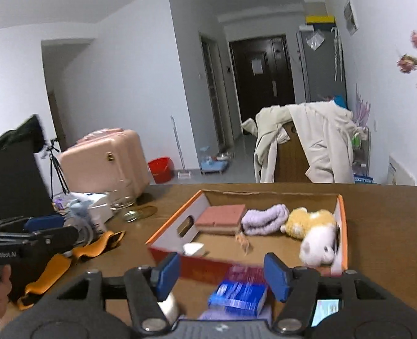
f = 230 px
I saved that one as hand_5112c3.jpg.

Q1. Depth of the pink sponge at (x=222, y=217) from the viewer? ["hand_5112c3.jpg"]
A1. Roughly 0.486m.

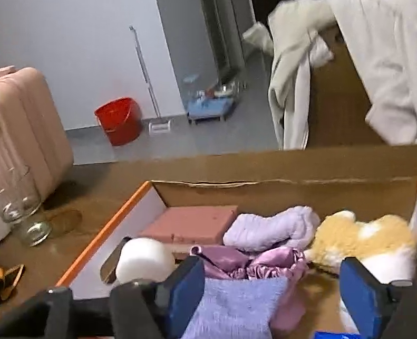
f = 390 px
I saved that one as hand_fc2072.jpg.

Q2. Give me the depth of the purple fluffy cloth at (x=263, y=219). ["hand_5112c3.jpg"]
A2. I'd say 0.441m.

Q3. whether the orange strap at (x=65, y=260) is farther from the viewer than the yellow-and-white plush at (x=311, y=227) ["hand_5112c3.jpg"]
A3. Yes.

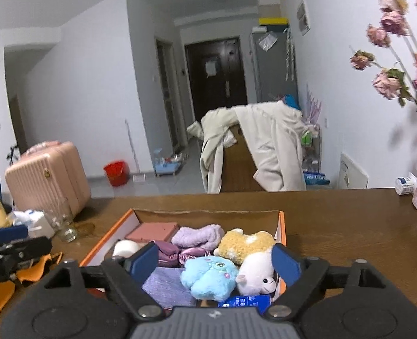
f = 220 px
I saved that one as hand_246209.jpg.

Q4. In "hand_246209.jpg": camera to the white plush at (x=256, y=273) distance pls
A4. 0.288m.

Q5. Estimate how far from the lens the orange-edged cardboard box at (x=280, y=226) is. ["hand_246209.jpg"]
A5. Estimated at 0.346m.

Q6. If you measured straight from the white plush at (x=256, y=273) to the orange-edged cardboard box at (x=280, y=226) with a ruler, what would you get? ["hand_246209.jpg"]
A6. That's roughly 0.095m.

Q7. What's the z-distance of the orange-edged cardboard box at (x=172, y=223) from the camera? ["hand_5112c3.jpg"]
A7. Around 0.450m.

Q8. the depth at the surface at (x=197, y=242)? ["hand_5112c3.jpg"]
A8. Roughly 0.475m.

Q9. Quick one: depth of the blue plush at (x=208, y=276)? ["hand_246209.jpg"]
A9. Roughly 0.284m.

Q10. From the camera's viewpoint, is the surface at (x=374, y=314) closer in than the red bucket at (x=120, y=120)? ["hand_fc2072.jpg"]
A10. Yes.

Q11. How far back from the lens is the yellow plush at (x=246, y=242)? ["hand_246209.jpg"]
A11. It's roughly 0.343m from the lens.

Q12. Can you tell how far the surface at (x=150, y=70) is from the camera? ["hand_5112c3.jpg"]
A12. I'd estimate 2.801m.

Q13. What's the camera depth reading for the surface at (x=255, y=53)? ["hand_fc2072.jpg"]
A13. 4.652m, roughly.

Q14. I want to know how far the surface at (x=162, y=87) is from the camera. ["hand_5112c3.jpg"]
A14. Its depth is about 2.839m.

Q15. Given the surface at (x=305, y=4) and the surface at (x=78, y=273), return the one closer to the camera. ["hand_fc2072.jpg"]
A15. The surface at (x=78, y=273) is the nearer one.

